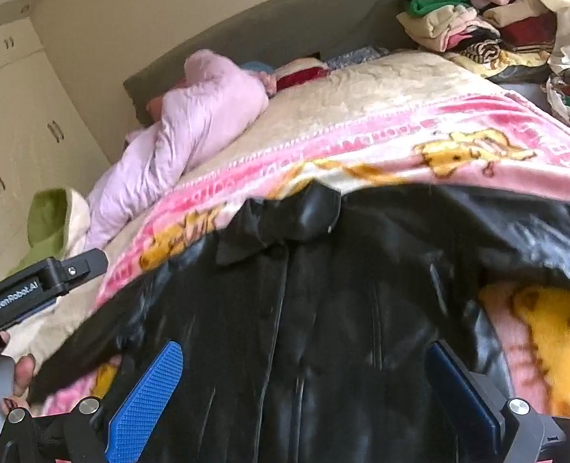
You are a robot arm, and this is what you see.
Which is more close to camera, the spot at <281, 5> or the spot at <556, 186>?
The spot at <556, 186>.
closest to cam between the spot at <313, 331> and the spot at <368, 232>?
The spot at <313, 331>.
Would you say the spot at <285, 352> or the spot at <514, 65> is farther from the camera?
The spot at <514, 65>.
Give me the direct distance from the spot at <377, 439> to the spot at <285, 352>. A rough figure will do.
13 cm.
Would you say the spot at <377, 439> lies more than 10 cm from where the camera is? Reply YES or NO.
YES.
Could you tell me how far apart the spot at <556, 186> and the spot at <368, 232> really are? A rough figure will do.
29 cm.
